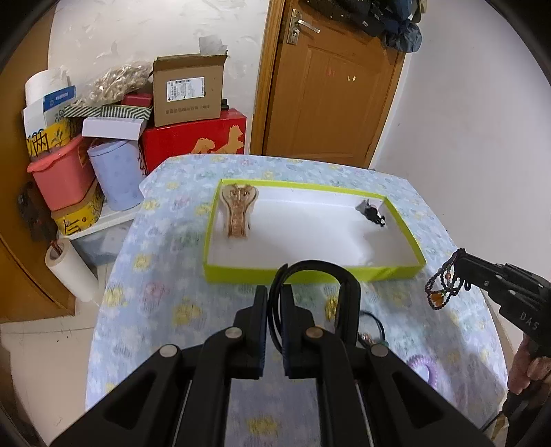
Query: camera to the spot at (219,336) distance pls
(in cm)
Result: 7.2 cm
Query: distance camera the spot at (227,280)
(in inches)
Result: 8.3 in
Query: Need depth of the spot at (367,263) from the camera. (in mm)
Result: 260 mm
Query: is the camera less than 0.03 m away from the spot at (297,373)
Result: no
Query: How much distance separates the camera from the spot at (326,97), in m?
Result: 0.883 m
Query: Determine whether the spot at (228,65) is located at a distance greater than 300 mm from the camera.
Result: yes
